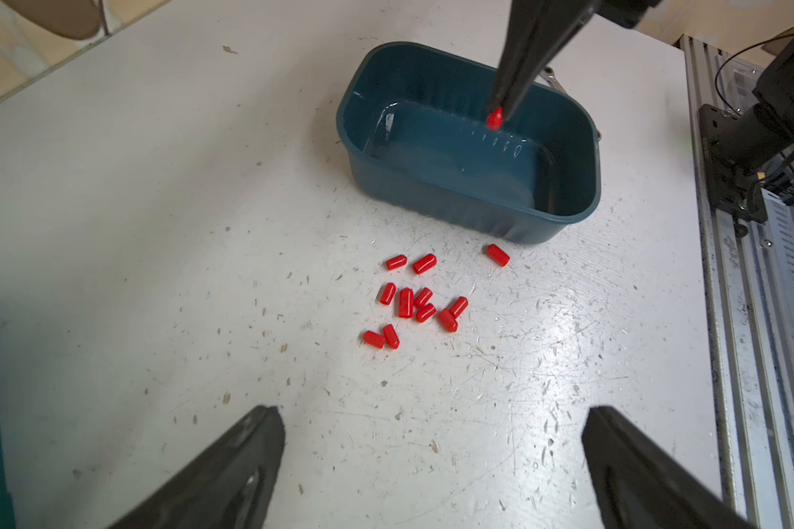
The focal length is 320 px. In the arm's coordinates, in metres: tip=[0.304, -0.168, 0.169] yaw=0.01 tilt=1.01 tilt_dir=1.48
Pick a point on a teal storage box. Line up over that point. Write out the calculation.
Teal storage box: at (511, 182)
Where the gripper would land: (401, 431)
Offset right in the image: about 0.112 m
Offset up in the image: about 0.227 m
Image right, in the arm's axes = (cos(yaw), sin(yaw)) = (cos(0.01), sin(0.01)) = (1.000, 0.010)
Image up, in the arm's axes = (-sin(yaw), cos(yaw)) = (-0.010, 1.000)
Move = offset right * image right + offset up * image up = 0.112 * (1.000, 0.010) + 0.227 * (-0.010, 1.000) = (0.110, 0.228) m
New position = tip + move = (0.304, -0.168) + (0.110, 0.228) = (0.414, 0.060) m
Distance to move = sqrt(0.110^2 + 0.228^2) = 0.253 m
Lined up before moving (within 0.02 m)? 0.253 >= 0.02, so no
